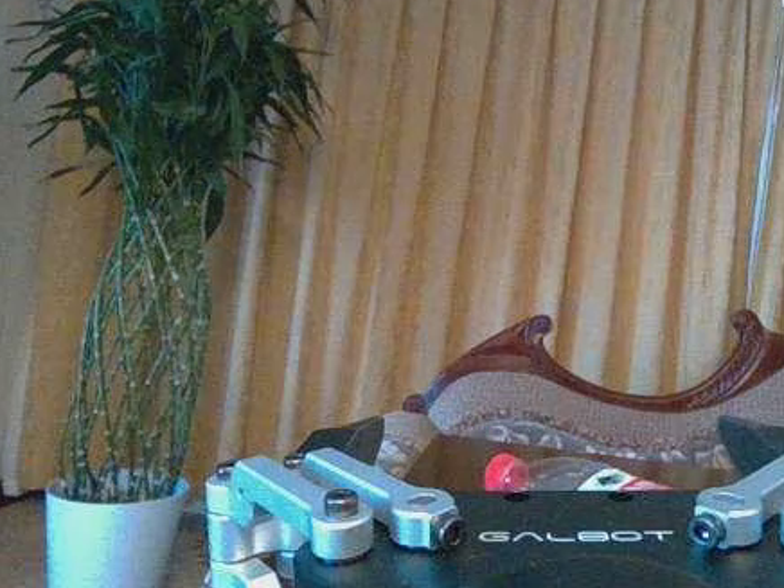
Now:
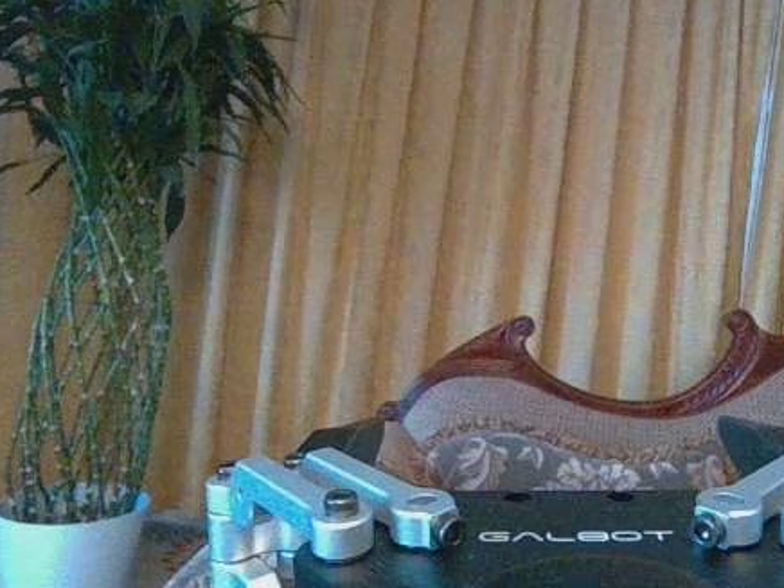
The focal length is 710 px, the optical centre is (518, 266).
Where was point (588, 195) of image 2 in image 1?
[602, 202]
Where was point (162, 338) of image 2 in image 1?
[202, 333]
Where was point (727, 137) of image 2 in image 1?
[734, 149]
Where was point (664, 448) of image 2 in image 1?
[674, 438]
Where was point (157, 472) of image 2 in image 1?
[194, 459]
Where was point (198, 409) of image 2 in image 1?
[228, 404]
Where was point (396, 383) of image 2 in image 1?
[417, 380]
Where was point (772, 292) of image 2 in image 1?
[777, 294]
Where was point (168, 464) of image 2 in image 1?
[198, 457]
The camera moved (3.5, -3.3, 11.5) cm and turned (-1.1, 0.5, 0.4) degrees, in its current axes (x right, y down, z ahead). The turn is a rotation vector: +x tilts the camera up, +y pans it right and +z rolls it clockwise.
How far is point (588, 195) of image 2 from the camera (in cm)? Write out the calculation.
Match in image 1: (602, 202)
Lens distortion: small
Corrected for the turn = (602, 202) rotated by (1.1, -0.5, -0.4) degrees = (595, 188)
Shift in x = 595 − 588 = 7 px, too small to triangulate
Estimated depth ≈ 233.8 cm
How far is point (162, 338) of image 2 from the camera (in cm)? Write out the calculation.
Match in image 1: (202, 333)
Lens distortion: small
Corrected for the turn = (202, 333) rotated by (1.1, -0.5, -0.4) degrees = (196, 322)
Shift in x = 196 − 162 = 34 px
Pixels from centre = 196 − 518 = -322 px
Depth = (focal length × move right − pixels from centre × move ahead) ÷ shift = (710 × 3.5 − (-322) × 11.5) ÷ 34 = (2485 − (-3703)) ÷ 34 = 6188 ÷ 34 = 182.0 cm
